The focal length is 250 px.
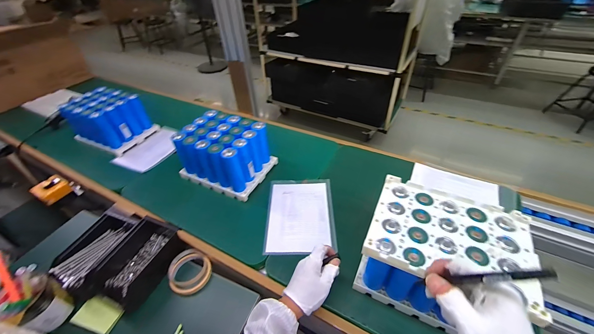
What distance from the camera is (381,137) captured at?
2.777m

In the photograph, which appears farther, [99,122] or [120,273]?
[99,122]

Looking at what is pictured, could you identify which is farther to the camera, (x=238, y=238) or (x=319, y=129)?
(x=319, y=129)

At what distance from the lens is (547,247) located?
1.436 meters

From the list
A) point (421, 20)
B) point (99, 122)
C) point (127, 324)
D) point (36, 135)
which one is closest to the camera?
point (127, 324)

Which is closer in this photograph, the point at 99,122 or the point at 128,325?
the point at 128,325

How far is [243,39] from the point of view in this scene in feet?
2.813

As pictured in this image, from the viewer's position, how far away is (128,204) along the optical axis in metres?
0.712

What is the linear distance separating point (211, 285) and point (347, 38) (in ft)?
7.517

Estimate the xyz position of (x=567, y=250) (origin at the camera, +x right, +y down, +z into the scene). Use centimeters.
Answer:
(150.4, 46.3, 138.6)

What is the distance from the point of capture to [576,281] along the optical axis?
4.338 ft

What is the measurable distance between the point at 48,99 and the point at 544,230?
2.825 metres

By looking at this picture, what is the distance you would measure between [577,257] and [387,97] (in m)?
1.483

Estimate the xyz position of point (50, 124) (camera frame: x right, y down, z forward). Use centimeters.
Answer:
(-98.9, -17.0, 100.2)

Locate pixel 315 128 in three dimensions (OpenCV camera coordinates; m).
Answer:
(0.192, -0.404, 2.582)

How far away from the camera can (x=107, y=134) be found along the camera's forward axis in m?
0.842

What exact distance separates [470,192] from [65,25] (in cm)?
181.2

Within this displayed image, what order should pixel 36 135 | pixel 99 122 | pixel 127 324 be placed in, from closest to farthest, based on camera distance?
1. pixel 127 324
2. pixel 99 122
3. pixel 36 135

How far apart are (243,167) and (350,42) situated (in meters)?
2.072

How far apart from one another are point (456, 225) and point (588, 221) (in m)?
2.042

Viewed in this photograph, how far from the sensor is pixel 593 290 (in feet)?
4.182

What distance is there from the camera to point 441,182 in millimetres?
697

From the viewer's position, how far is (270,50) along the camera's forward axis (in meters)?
2.259
